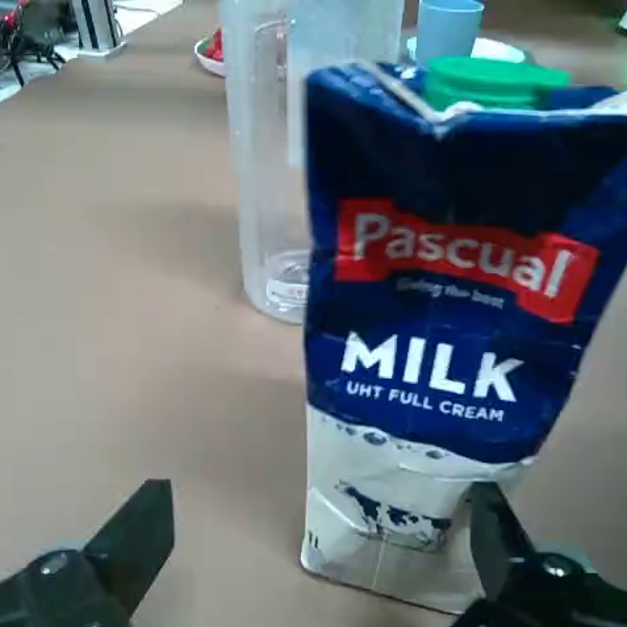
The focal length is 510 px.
From the hand camera's perspective, the upright milk carton at [442, 327] is offset from the gripper centerline by 5.3 centimetres up.
The side of the gripper that the upright milk carton at [442, 327] is on is the right.
In camera coordinates, the upright milk carton at [442, 327] has a depth of 12.3 centimetres.
